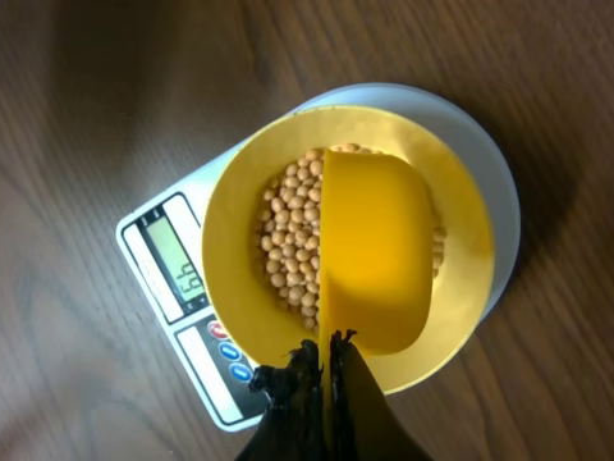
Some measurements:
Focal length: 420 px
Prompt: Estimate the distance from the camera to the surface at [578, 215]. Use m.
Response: Close to 0.221 metres.

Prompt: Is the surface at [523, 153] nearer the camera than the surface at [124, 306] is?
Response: Yes.

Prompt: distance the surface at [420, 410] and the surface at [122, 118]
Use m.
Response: Around 0.262 metres, point to point.

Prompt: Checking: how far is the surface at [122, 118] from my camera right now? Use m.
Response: Roughly 0.268 metres.

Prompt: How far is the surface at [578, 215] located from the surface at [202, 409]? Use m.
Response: Roughly 0.259 metres in a straight line.

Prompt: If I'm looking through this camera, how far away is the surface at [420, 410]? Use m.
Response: Around 0.250 metres.

